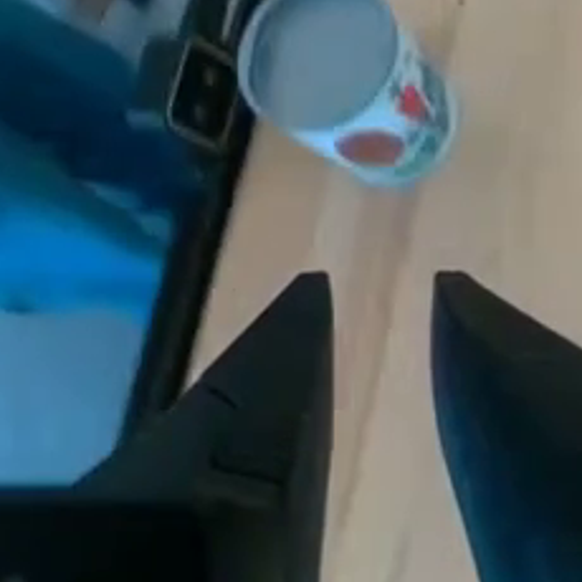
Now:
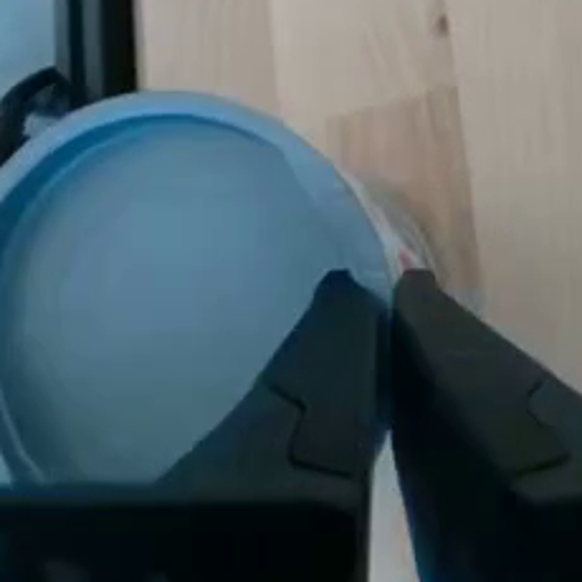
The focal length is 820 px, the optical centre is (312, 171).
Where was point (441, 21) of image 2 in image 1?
[467, 0]
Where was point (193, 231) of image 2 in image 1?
[344, 32]
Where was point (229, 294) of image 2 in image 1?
[350, 58]
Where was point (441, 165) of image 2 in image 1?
[443, 66]
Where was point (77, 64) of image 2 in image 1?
out of view
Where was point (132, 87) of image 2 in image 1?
out of view
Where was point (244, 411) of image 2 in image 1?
on the gripper
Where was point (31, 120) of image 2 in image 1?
out of view
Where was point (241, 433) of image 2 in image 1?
on the gripper
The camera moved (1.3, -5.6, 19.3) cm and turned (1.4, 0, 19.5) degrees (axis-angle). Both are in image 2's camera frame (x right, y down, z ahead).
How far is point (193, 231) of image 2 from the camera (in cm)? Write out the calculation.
In image 1: (344, 32)
Lens distortion: small
Without the rotation = (344, 32) rotated by (-1.4, 0, -19.5) degrees = (299, 49)
Disparity in y = 49 - 231 = -182 px
Pixels from centre = 49 - 171 = -122 px
Depth = (focal length * move down - pixels from centre * move ahead) / disparity = (820 * (-5.6) - (-122) * 19.3) / (-182) = (-4592 - (-2354.6)) / (-182) = -2237.4 / (-182) = 12.3 cm
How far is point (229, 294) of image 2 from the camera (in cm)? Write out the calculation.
In image 1: (350, 58)
Lens distortion: small
Without the rotation = (350, 58) rotated by (-1.4, 0, -19.5) degrees = (313, 72)
Disparity in y = 72 - 294 = -222 px
Pixels from centre = 72 - 171 = -99 px
Depth = (focal length * move down - pixels from centre * move ahead) / disparity = (820 * (-5.6) - (-99) * 19.3) / (-222) = (-4592 - (-1910.7)) / (-222) = -2681.3 / (-222) = 12.1 cm
